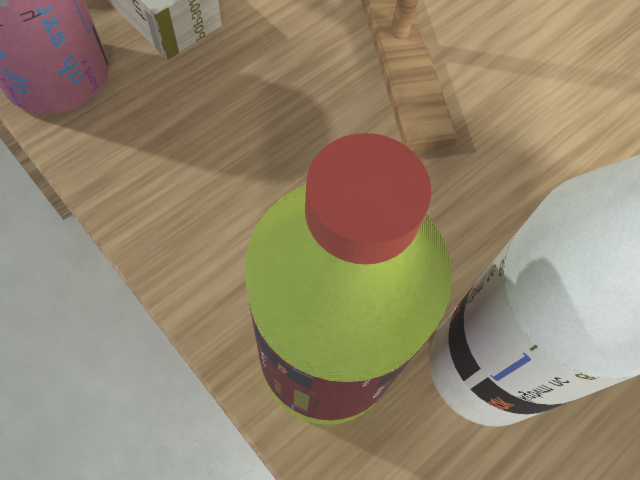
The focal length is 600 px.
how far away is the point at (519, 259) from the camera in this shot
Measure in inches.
7.3 inches
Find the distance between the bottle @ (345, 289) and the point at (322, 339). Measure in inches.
0.8 inches
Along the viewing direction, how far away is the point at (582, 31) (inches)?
15.6 inches
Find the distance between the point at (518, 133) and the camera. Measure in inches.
14.2 inches
